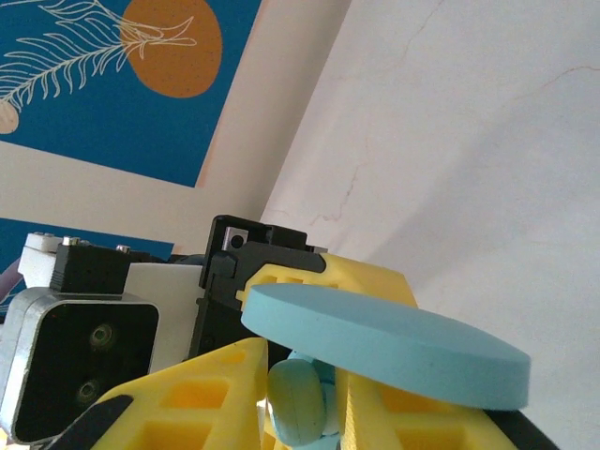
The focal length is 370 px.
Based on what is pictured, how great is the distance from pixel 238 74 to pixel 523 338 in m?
0.582

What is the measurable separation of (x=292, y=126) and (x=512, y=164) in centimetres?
46.4

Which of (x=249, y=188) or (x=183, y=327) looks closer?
(x=183, y=327)

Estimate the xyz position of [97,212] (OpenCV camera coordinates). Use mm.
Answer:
(-351, -22, 641)

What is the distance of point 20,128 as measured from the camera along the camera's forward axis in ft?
1.758

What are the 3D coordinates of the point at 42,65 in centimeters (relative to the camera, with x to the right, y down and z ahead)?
(-36.2, -22.7, 51.7)

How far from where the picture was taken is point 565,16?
1.175 feet

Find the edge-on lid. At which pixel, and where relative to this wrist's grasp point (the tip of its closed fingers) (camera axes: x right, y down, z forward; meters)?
[394,348], offset (0.014, -0.014, -0.036)

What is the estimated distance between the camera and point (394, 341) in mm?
58

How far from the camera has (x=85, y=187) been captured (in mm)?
614

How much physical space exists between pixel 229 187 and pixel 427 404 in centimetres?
70.5

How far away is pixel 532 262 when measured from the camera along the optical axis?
0.343 m

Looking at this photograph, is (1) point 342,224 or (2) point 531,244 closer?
(2) point 531,244

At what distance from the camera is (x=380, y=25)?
0.566 meters

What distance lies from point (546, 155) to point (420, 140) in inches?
5.93

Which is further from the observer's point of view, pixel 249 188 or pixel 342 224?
pixel 249 188

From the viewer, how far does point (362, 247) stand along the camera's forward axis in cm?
51.6

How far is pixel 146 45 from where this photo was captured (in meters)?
0.567
